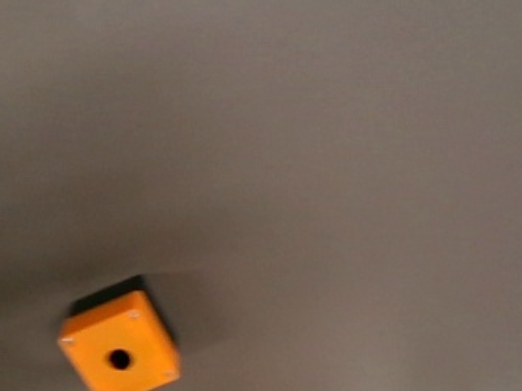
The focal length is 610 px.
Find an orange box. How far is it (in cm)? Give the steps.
Position in the image: (117, 343)
Endpoints: (74, 366), (162, 322)
Span in pixels = √((162 − 74)² + (366 − 322)²) = 98 px
Real span ≈ 8.2 cm
Distance from the camera = focal length × real span ÷ span in pixels = 610 × 8.2 ÷ 98 = 51.0 cm
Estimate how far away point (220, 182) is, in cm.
51.1
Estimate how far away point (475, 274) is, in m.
0.571
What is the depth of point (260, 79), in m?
0.475
